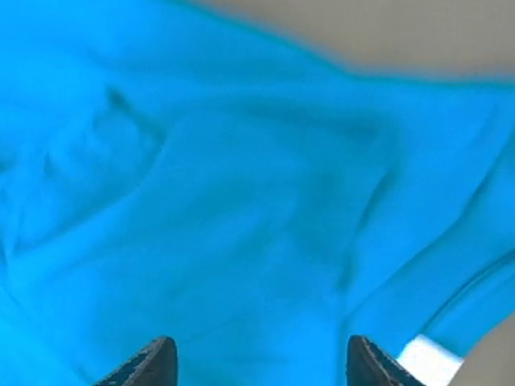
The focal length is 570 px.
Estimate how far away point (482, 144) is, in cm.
24.5
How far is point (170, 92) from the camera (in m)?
0.246
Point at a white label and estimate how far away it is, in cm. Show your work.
Position in the image: (433, 360)
Endpoints: (404, 348), (453, 377)
Span in the image = √((453 − 404)² + (377 − 348)²) = 57 px
Physical span ≈ 2.7 cm
Depth = focal length × physical span / span in the image = 570 × 2.7 / 57 = 27.0 cm
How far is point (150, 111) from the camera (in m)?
0.247
